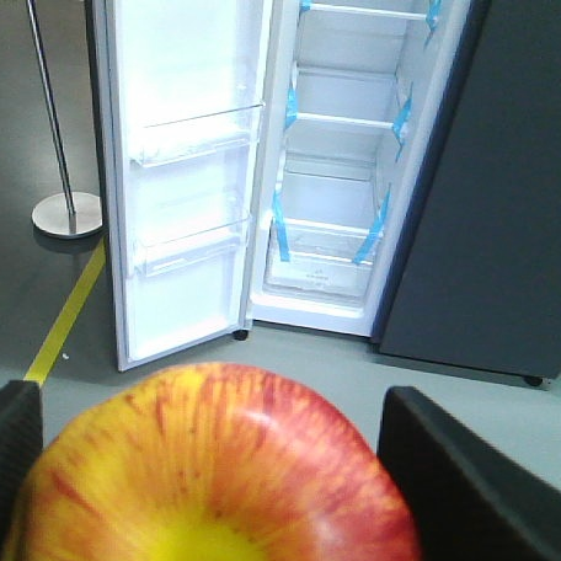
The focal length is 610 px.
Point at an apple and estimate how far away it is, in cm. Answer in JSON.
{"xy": [214, 476], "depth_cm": 9.0}
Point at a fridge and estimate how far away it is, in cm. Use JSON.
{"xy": [267, 128], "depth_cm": 132.6}
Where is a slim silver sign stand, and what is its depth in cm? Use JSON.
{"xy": [67, 214], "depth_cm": 216.7}
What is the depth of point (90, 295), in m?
1.871
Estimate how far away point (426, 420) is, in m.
0.104
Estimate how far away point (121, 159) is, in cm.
116.9
